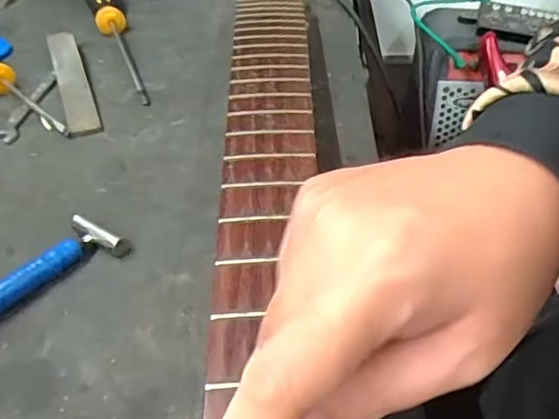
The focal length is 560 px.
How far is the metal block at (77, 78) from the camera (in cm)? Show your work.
Opposite edges: (59, 32), (87, 135)
Real size ≈ 9.2 cm
Size in the image = √((87 − 59)² + (135 − 32)²) = 107 px
Depth = focal length × real size ÷ size in the image = 560 × 9.2 ÷ 107 = 48.1 cm
